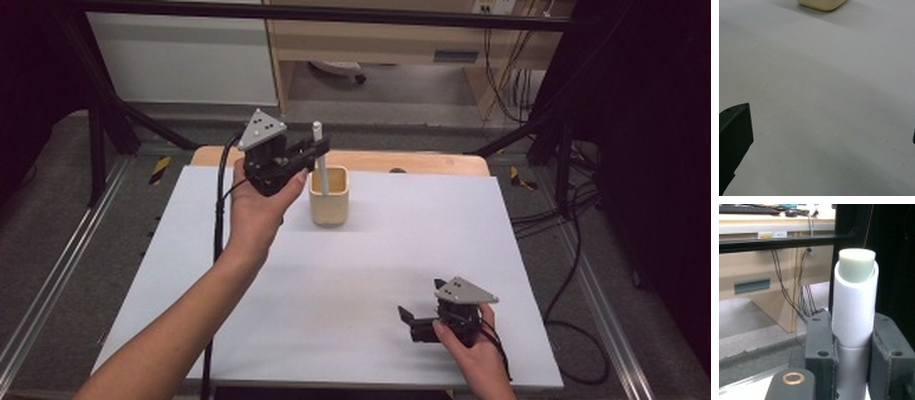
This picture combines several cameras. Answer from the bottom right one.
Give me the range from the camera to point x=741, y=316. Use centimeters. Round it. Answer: 201 cm
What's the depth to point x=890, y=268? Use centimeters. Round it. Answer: 158 cm
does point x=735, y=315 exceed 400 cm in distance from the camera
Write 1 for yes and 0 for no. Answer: 0
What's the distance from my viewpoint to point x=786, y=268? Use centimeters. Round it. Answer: 166 cm
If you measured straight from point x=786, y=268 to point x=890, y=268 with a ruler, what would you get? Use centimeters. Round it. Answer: 61 cm
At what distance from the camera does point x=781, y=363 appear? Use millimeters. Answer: 1567 mm
